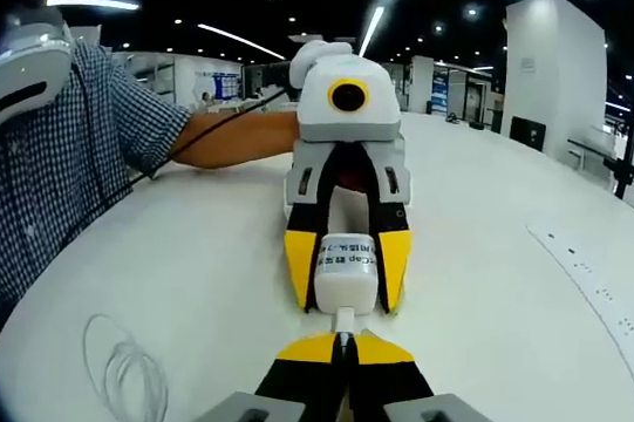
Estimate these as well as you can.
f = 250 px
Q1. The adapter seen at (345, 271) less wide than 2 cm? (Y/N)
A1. N

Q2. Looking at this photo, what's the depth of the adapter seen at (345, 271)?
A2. 13.1 cm

